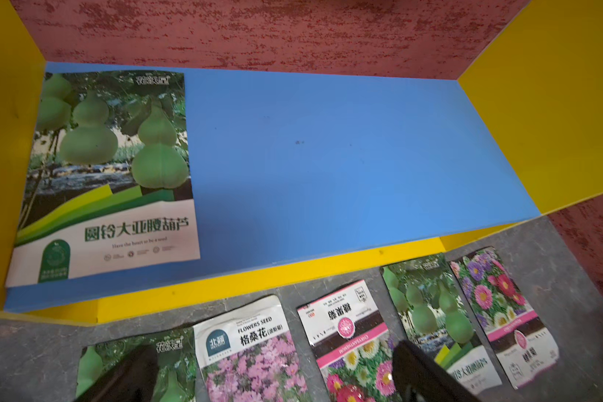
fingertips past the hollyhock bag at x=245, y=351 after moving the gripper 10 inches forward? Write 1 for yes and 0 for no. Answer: 1
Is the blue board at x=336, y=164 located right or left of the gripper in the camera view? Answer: right
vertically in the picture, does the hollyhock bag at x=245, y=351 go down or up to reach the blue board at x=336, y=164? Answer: up
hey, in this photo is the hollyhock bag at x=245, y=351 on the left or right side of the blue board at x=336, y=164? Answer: left
